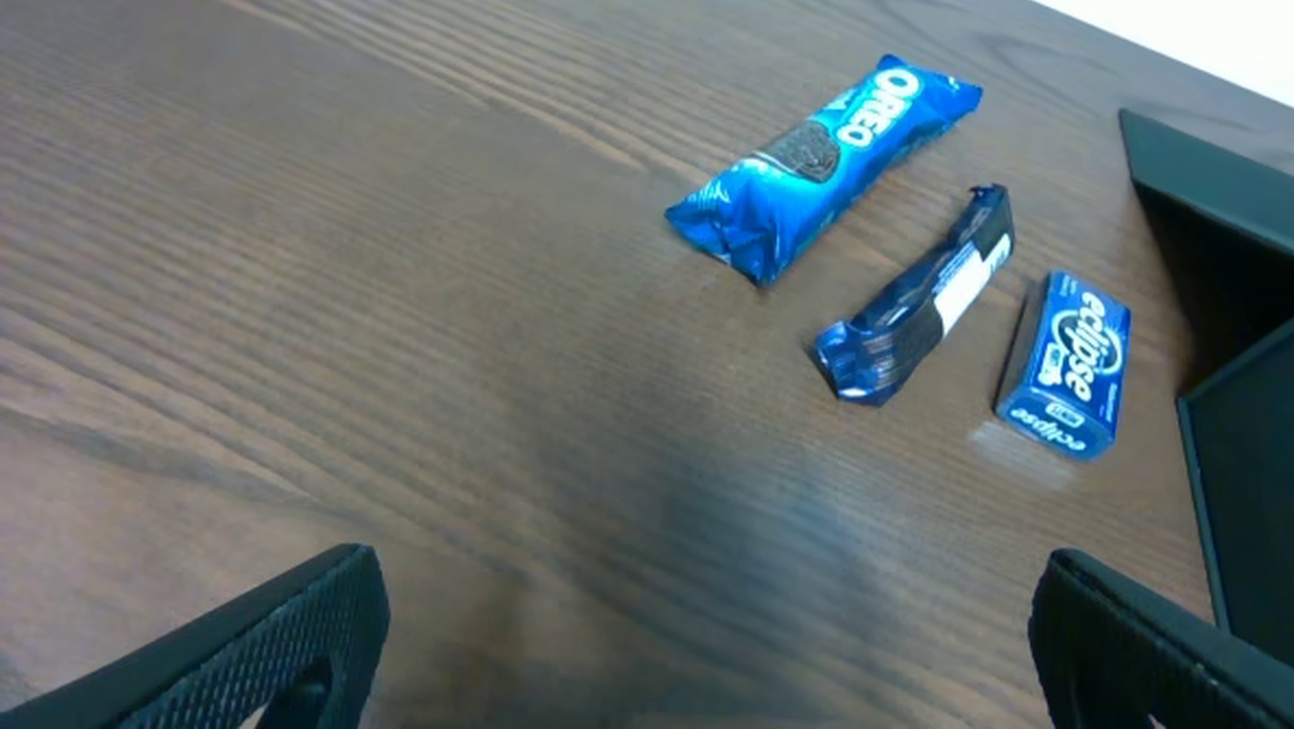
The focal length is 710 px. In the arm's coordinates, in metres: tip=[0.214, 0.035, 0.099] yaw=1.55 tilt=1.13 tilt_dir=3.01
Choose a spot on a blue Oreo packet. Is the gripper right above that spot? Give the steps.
Blue Oreo packet: at (764, 208)
Spot straight below the gripper: (590, 727)
Gap right in the picture ≈ 0.041 m
Gap up in the picture ≈ 0.165 m
Picture right, in the arm's axes = (cos(yaw), sin(yaw)) = (cos(1.55), sin(1.55)) = (0.021, 1.000)
Picture up, in the arm's axes = (-sin(yaw), cos(yaw)) = (-1.000, 0.021)
Move = gap right · picture right + gap up · picture up = 0.041 · (0.021, 1.000) + 0.165 · (-1.000, 0.021) = (-0.164, 0.044) m
Target = tip + move = (0.214, 0.035) + (-0.164, 0.044) = (0.050, 0.079) m
Distance to move = √((-0.164)² + 0.044²) = 0.170 m
Lined up (within 0.02 m)? 0.170 ≥ 0.02, so no
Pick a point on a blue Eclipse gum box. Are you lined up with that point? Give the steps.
Blue Eclipse gum box: at (1063, 372)
Spot straight below the gripper: (590, 727)
Gap right in the picture ≈ 0.162 m
Gap up in the picture ≈ 0.123 m
Picture right, in the arm's axes = (cos(yaw), sin(yaw)) = (cos(1.55), sin(1.55)) = (0.021, 1.000)
Picture up, in the arm's axes = (-sin(yaw), cos(yaw)) = (-1.000, 0.021)
Move = gap right · picture right + gap up · picture up = 0.162 · (0.021, 1.000) + 0.123 · (-1.000, 0.021) = (-0.120, 0.165) m
Target = tip + move = (0.214, 0.035) + (-0.120, 0.165) = (0.094, 0.200) m
Distance to move = √((-0.120)² + 0.165²) = 0.204 m
Lined up (within 0.02 m)? 0.204 ≥ 0.02, so no
